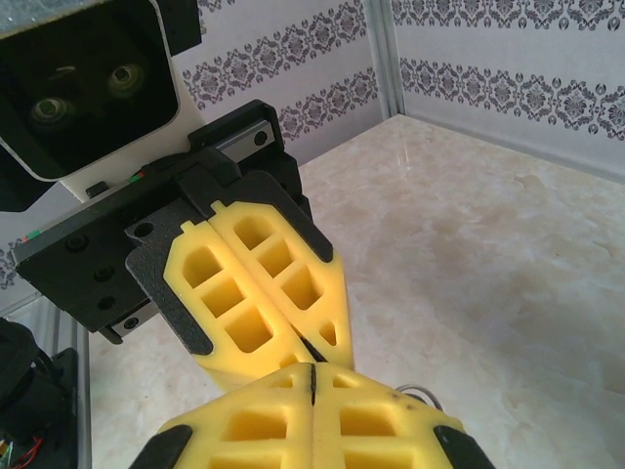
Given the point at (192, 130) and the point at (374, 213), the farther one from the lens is the point at (374, 213).
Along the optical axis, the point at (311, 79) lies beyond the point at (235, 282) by 656 millimetres.
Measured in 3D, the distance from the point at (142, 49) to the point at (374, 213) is 515 millimetres.
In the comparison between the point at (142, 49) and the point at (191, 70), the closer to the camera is the point at (142, 49).
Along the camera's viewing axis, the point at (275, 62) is 719 millimetres out.
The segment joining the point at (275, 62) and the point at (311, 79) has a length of 83 millimetres.
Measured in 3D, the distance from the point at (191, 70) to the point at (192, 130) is 582 millimetres.
